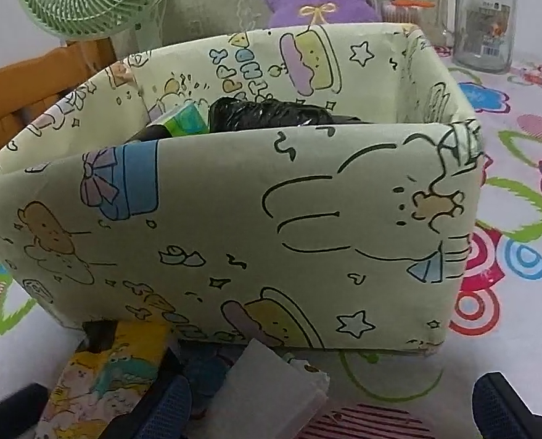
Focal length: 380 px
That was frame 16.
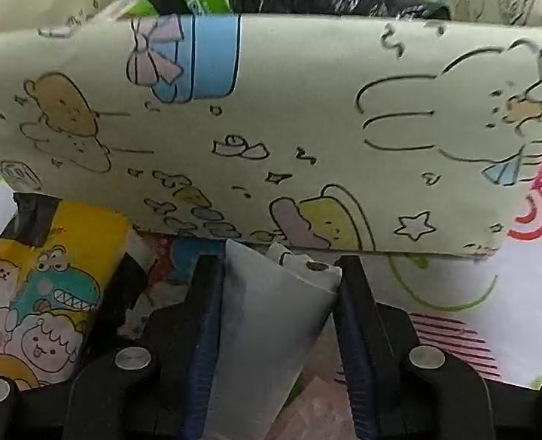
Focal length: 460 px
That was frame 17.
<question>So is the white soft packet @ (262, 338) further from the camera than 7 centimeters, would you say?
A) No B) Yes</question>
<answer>B)</answer>
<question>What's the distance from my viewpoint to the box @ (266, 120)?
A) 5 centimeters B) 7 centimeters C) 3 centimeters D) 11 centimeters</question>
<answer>D)</answer>
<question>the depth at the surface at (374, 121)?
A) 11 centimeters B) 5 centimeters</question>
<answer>A)</answer>
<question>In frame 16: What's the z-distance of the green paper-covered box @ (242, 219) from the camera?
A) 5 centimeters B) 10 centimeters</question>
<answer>B)</answer>
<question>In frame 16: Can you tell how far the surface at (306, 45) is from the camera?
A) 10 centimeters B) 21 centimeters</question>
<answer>B)</answer>
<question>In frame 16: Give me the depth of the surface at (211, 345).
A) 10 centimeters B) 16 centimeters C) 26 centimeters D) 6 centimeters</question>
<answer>B)</answer>
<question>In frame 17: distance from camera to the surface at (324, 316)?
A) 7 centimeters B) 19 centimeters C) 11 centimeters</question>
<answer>C)</answer>
